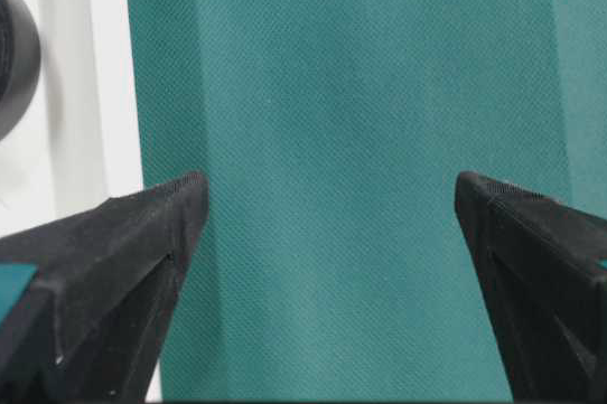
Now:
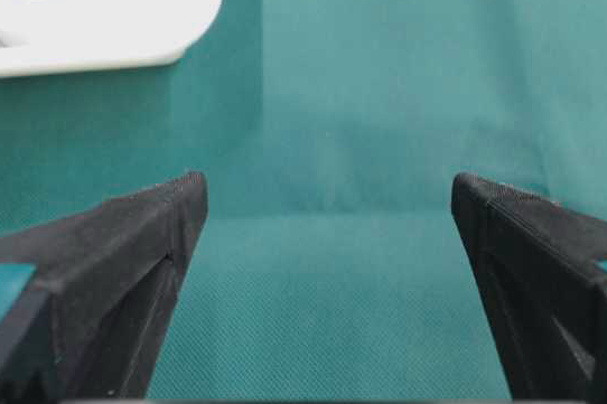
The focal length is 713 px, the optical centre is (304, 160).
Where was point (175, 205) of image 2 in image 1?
on the gripper
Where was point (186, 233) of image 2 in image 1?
on the gripper
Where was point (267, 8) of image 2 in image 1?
[230, 321]
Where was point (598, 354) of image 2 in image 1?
on the gripper
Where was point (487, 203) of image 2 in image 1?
on the gripper
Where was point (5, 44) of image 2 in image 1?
out of view
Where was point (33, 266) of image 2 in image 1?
on the gripper
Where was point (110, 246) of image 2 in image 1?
on the gripper
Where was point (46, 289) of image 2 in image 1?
on the gripper
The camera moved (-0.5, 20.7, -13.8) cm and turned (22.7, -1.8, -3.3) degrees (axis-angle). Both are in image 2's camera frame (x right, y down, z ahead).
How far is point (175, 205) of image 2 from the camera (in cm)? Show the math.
Same point in image 1: it moves with the camera, so can't triangulate
Depth ≈ 14.1 cm
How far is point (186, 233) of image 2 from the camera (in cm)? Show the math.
Same point in image 1: it moves with the camera, so can't triangulate
Depth ≈ 15.2 cm
